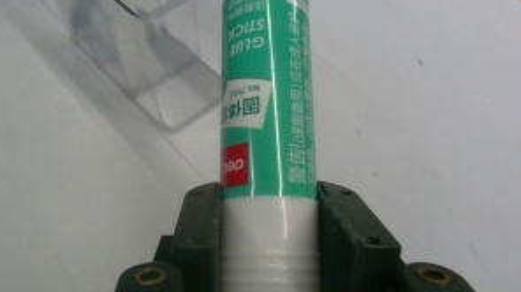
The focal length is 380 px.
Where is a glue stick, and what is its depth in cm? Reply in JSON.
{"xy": [268, 173], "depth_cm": 9.2}
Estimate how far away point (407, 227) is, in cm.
21.3
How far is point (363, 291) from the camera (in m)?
0.075
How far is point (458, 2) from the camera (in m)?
0.307
